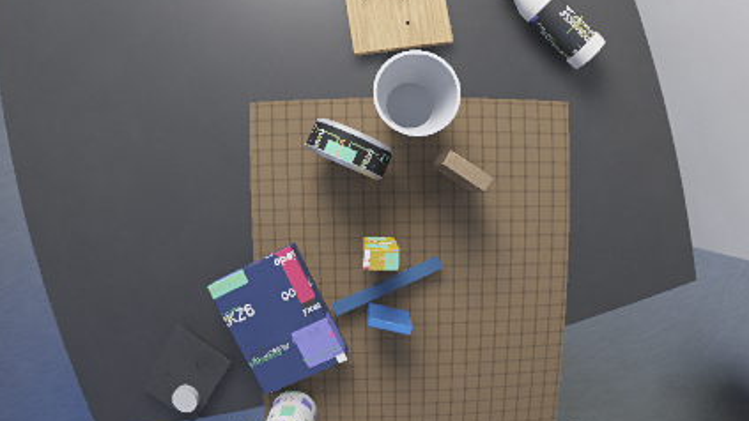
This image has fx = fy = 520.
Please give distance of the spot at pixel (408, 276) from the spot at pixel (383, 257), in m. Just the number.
0.100

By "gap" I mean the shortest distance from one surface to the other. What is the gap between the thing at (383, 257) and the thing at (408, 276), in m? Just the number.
0.022

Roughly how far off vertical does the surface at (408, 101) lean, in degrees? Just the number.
90

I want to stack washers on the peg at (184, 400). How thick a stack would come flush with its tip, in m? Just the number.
0.013

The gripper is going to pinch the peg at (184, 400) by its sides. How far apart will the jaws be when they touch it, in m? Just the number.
0.031

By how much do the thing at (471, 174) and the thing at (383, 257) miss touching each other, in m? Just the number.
0.089

